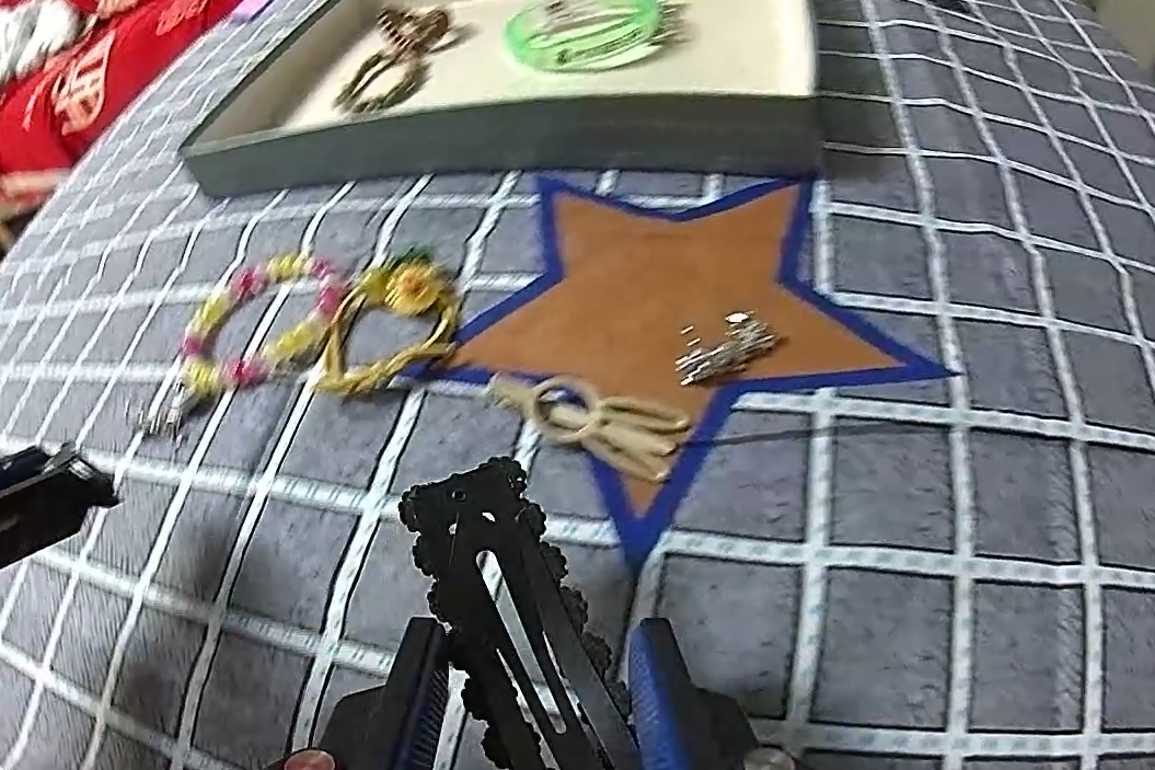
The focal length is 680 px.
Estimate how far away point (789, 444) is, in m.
0.17
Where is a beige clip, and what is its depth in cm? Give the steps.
Position in the image: (635, 433)
Edge pixels: (488, 392), (676, 449)
Apparent size = √((676 − 488)² + (449 − 392)²) = 196 px
Physical size ≈ 5.5 cm
Distance from the camera = focal length × physical size / apparent size = 680 × 5.5 / 196 = 19.1 cm
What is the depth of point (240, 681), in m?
0.17
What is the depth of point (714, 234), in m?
0.21
